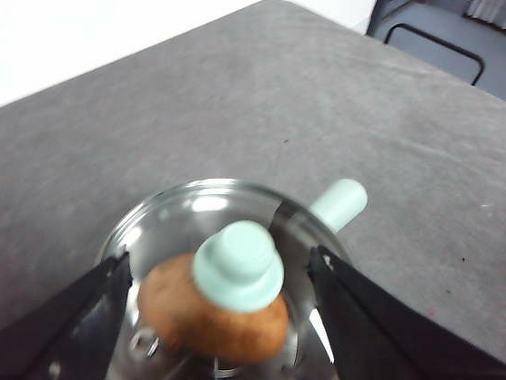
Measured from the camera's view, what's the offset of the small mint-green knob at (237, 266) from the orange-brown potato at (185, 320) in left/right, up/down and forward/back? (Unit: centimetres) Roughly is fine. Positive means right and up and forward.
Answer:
(3, 4, -3)
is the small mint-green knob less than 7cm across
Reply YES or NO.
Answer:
YES
